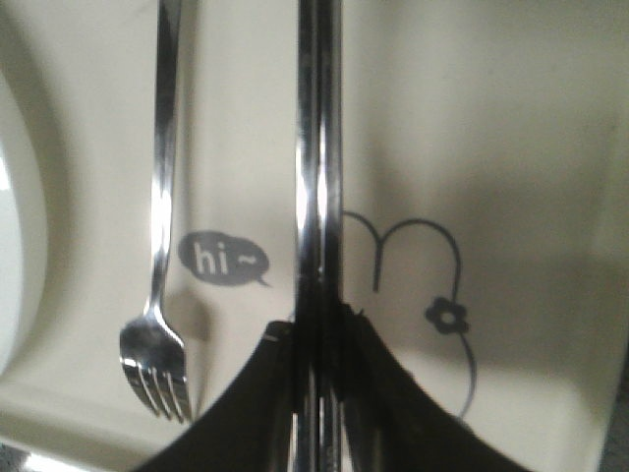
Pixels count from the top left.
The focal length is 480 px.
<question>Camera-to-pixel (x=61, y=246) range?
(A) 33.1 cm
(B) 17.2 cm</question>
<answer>(B) 17.2 cm</answer>
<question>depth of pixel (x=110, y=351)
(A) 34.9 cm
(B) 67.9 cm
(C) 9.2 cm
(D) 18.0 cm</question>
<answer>(D) 18.0 cm</answer>
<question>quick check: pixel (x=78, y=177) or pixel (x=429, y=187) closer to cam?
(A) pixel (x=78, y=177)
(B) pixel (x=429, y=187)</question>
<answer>(B) pixel (x=429, y=187)</answer>
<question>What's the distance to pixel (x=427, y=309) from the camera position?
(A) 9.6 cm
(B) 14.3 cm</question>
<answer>(B) 14.3 cm</answer>
